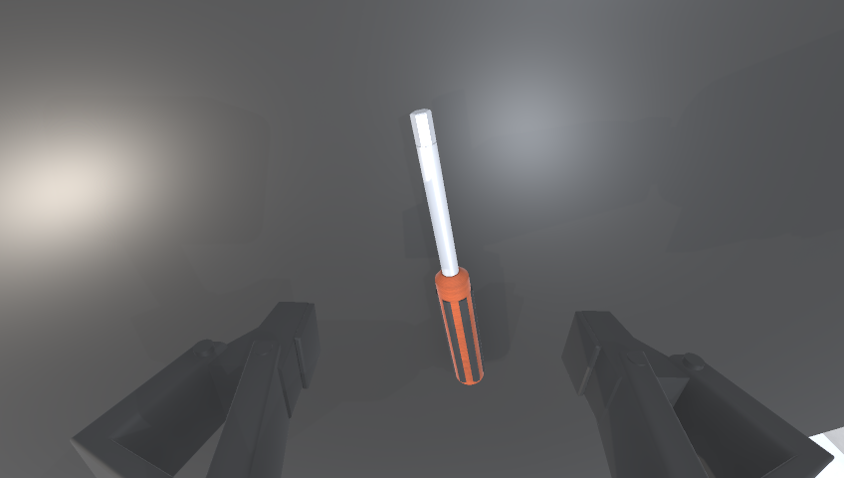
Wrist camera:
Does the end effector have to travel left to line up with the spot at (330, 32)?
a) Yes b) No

a)

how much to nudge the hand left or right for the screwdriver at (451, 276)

0.4 cm right

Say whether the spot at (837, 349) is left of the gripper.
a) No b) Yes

a)

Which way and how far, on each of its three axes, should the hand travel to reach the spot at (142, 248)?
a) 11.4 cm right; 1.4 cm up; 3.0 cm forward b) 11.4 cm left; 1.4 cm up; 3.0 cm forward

b)

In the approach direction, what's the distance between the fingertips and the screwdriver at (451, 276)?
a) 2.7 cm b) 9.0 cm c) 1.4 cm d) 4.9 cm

a)

